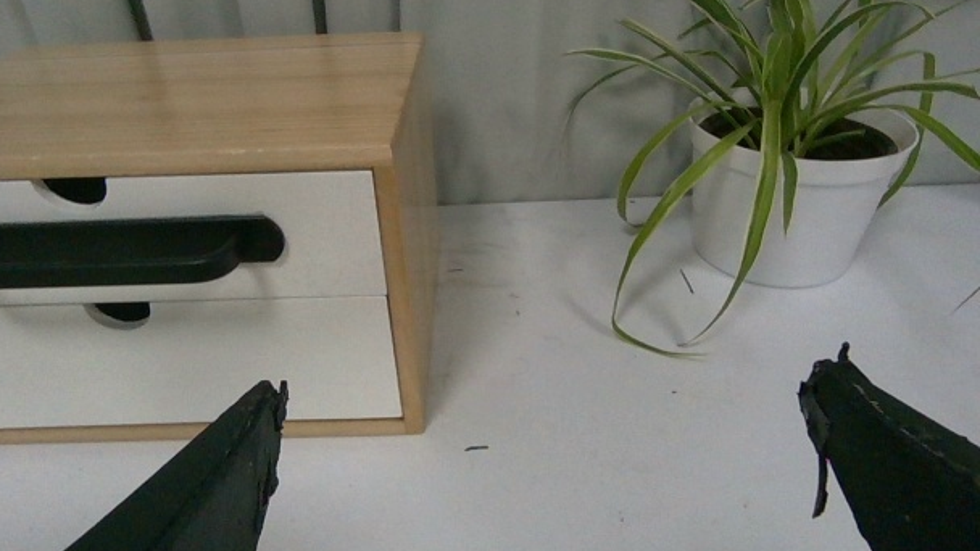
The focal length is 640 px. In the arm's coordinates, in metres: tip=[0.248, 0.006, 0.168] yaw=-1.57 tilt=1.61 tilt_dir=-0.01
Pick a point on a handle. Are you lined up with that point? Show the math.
Handle: pixel (110, 248)
Going straight down, the gripper lands: below the image
Gap right in the image ≈ -0.197 m
Gap up in the image ≈ 0.216 m
Image right, in the arm's axes = (cos(yaw), sin(yaw)) = (cos(-1.57), sin(-1.57)) = (0.001, -1.000)
Image up, in the arm's axes = (-sin(yaw), cos(yaw)) = (1.000, 0.001)
Move = gap right * image right + gap up * image up = -0.197 * (0.001, -1.000) + 0.216 * (1.000, 0.001) = (0.216, 0.197) m
Goal = tip + move = (0.248, 0.006) + (0.216, 0.197) = (0.464, 0.203) m
Length of the move = sqrt(0.216^2 + 0.197^2) = 0.292 m
Lined up (within 0.02 m)? 0.292 >= 0.02, so no
